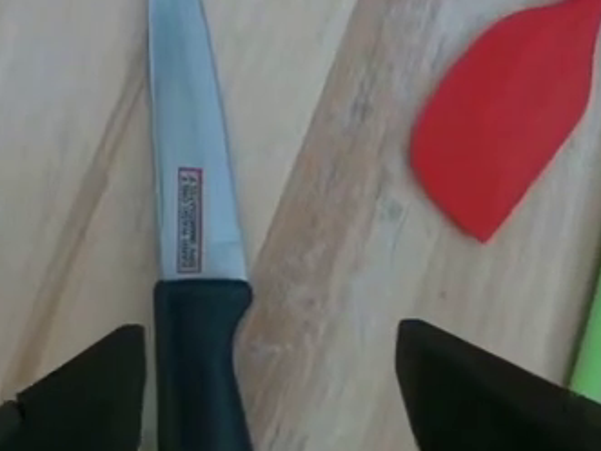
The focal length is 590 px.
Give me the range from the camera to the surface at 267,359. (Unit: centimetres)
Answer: 13.8 cm.
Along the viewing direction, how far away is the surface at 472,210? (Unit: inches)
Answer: 6.0 in.
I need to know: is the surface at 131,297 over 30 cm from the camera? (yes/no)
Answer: No.
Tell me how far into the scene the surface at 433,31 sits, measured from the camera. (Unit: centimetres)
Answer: 15.4 cm.
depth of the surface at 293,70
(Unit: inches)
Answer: 5.5 in.
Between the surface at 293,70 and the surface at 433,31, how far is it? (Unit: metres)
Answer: 0.039 m.
